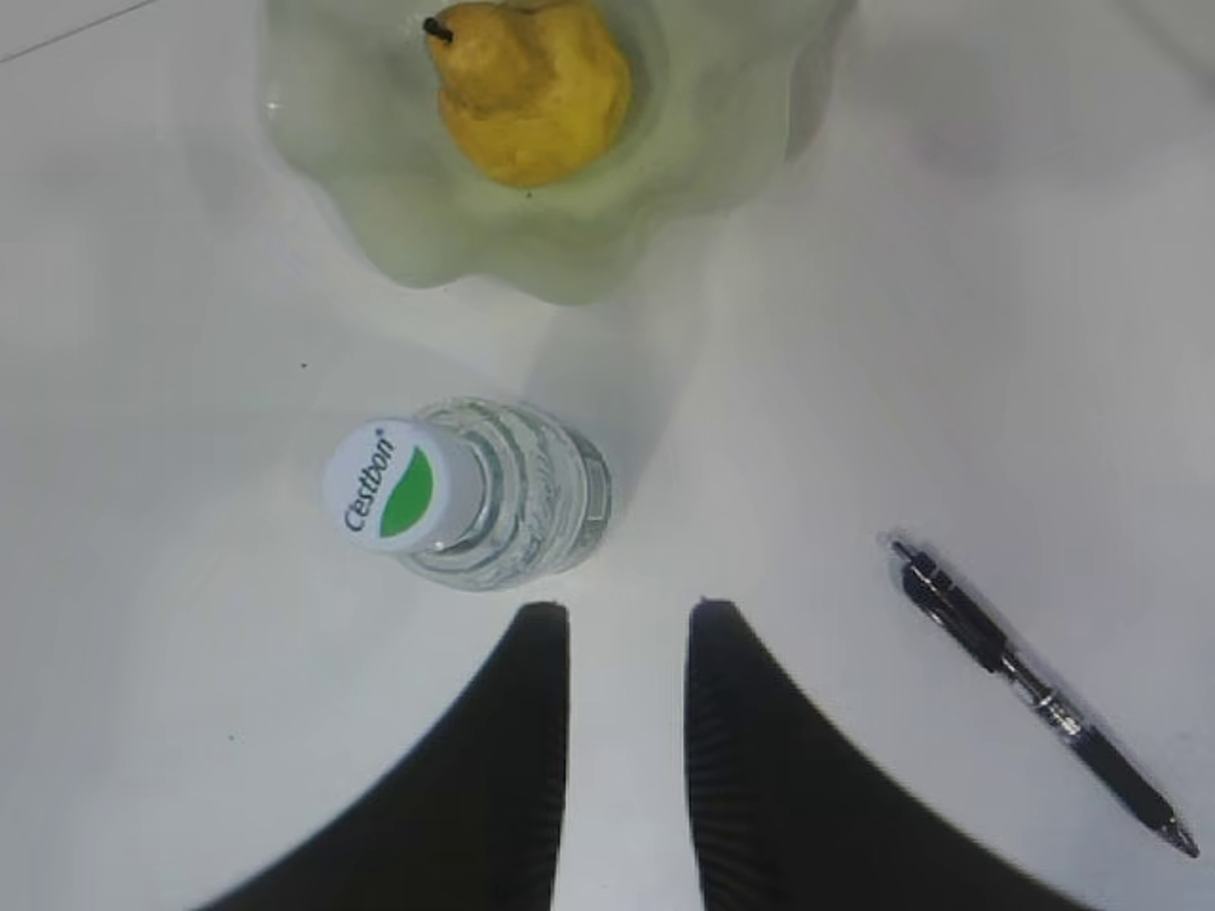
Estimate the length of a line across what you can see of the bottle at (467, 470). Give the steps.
Physical span ~ 5.4 cm
Endpoints: (467, 399), (467, 589)
Span in pixels = 589 - 399 = 190 px
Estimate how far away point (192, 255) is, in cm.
42.6
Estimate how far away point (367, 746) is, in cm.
39.0
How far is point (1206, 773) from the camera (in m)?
0.34
